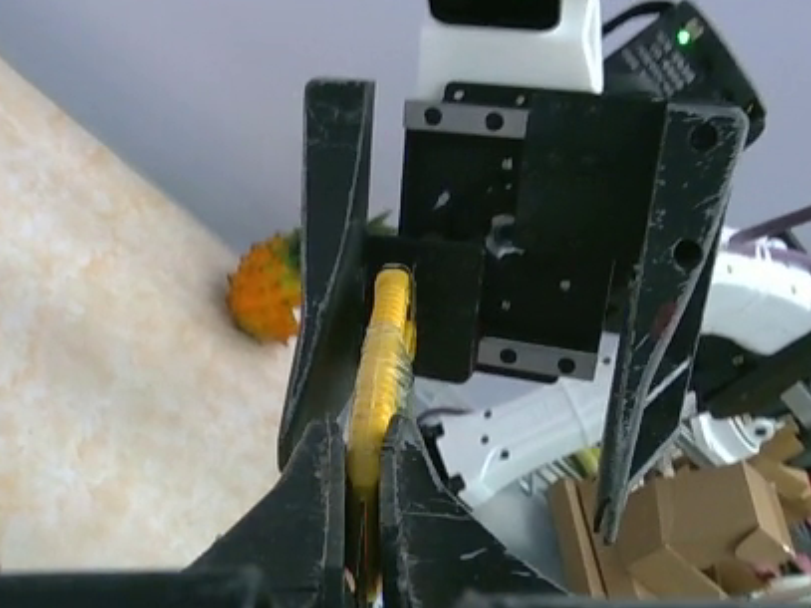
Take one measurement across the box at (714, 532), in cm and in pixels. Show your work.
Physical span ≈ 18.1 cm
Edges: (619, 552), (783, 518)
Span in the image = √((783 - 619)² + (552 - 518)²) = 167 px
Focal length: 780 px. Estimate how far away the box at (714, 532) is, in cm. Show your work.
Distance = focal length × physical span / span in the image = 780 × 18.1 / 167 = 84.5 cm
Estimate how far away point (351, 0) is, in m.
0.735
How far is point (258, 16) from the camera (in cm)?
75.7
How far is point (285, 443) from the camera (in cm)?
21.0
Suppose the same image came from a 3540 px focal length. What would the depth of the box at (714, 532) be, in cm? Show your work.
Distance = focal length × physical span / span in the image = 3540 × 18.1 / 167 = 383.7 cm
